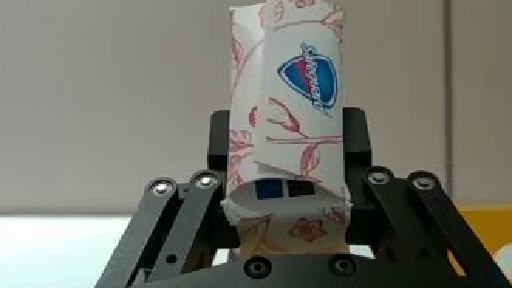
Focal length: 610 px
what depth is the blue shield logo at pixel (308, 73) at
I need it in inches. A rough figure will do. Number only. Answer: 6
